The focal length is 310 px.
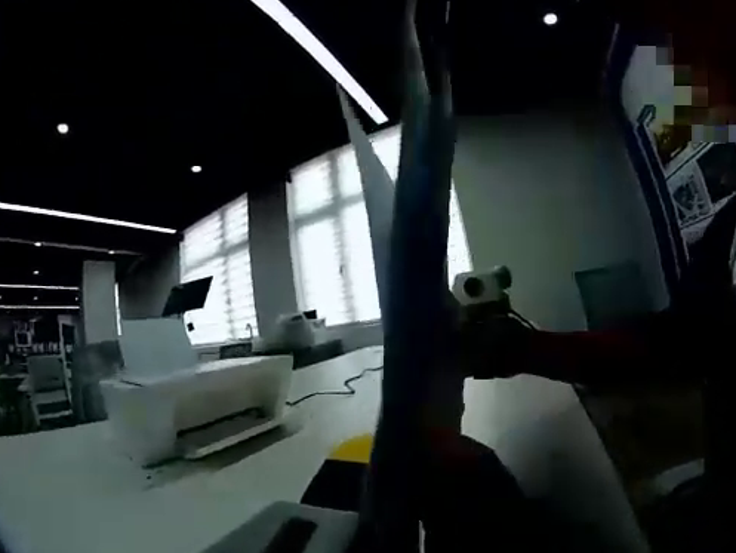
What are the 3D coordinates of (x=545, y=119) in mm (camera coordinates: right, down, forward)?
(1484, -1382, 2121)

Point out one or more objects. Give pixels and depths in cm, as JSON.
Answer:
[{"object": "printer", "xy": [196, 398], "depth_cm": 47.9}]

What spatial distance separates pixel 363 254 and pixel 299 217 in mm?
906

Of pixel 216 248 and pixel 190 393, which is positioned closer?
pixel 190 393

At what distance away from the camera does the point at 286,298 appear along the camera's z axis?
317.7 centimetres

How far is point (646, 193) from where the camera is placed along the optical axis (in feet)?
5.241

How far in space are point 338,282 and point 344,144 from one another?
1424 millimetres

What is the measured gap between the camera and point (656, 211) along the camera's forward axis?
4.906 feet

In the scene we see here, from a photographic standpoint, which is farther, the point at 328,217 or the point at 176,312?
the point at 328,217

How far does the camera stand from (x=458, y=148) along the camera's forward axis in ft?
8.157

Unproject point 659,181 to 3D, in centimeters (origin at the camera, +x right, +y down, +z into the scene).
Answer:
(197.4, -69.0, 135.9)

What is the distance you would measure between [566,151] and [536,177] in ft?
1.208

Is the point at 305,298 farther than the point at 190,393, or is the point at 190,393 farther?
the point at 305,298

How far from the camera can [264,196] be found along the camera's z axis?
346.5 centimetres

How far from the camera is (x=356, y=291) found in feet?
9.431

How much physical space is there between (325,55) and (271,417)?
2019mm

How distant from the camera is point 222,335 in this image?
3675mm

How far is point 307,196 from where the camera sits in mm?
3229
